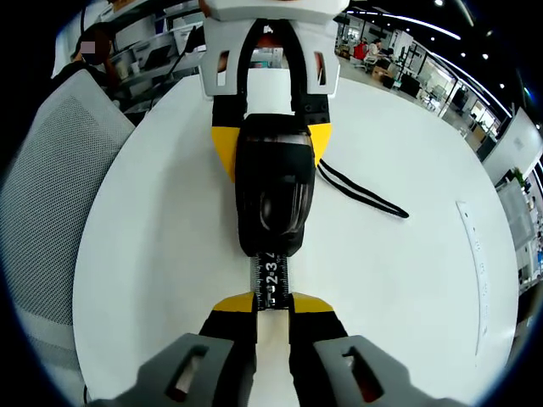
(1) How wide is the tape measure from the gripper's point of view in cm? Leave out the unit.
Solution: 2
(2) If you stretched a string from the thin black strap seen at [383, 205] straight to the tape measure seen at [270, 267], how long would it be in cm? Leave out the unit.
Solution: 14
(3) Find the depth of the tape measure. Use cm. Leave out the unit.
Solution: 12
